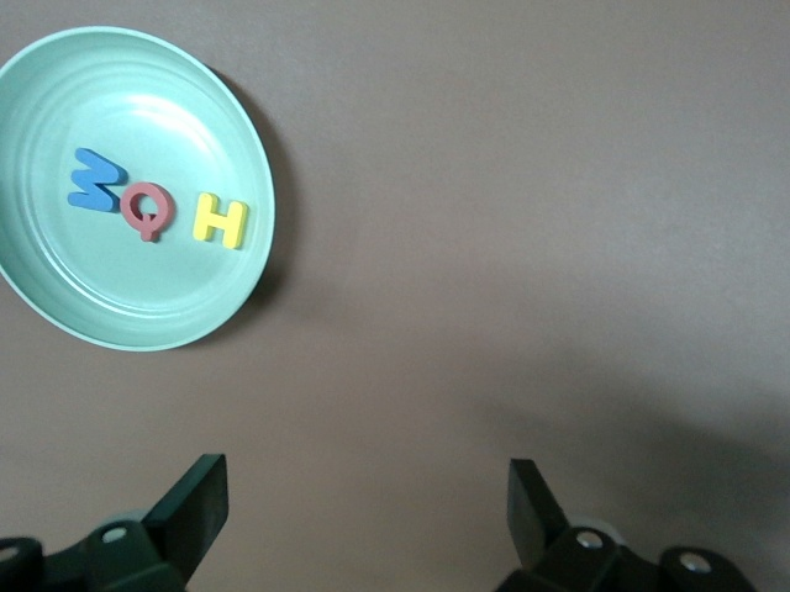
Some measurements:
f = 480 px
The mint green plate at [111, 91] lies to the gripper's left.
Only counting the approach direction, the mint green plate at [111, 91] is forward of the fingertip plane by 15.9 centimeters.
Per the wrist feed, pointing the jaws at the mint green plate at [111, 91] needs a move up.
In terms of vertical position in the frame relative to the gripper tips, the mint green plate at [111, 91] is further up.
